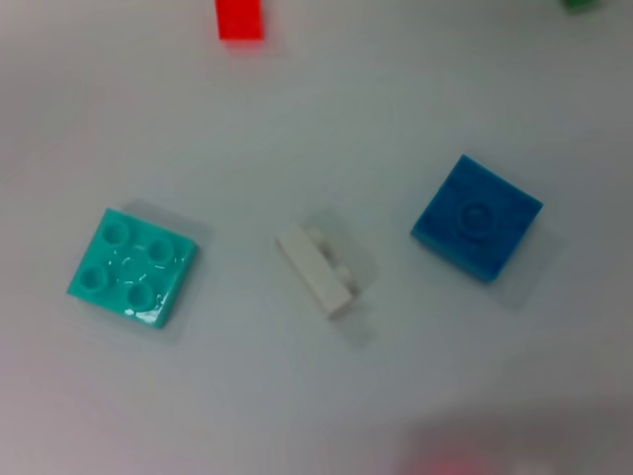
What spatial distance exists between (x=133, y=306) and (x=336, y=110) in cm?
9.8

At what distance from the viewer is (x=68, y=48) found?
0.726 feet

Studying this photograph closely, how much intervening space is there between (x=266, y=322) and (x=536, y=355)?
0.297 ft

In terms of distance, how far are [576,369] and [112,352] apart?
15.3 cm

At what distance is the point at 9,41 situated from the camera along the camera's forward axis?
0.727ft

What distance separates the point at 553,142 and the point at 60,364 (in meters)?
0.185

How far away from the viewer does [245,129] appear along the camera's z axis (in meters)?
0.216

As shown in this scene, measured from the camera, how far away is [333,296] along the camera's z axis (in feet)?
0.632

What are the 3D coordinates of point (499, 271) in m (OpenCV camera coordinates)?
(0.058, 0.010, 0.196)

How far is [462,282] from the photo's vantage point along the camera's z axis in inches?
8.08

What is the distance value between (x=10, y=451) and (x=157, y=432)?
0.046m

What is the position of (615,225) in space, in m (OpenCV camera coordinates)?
(0.102, -0.005, 0.211)

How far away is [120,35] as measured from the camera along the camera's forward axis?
0.223 metres

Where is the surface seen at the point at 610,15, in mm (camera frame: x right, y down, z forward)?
(109, -85, 228)

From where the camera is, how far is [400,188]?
0.212m

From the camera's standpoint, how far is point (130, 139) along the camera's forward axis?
0.214 meters

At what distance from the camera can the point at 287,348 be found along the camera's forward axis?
19.9 cm

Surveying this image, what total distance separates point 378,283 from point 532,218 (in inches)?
2.18
